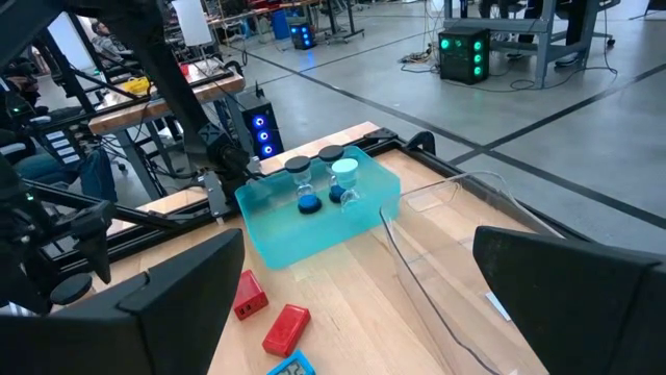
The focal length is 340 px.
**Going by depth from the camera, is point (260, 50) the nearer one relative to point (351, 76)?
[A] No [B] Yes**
[A] No

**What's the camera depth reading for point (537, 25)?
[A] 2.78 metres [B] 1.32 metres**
[A] 2.78 metres

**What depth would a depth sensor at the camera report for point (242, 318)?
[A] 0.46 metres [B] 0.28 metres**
[A] 0.46 metres

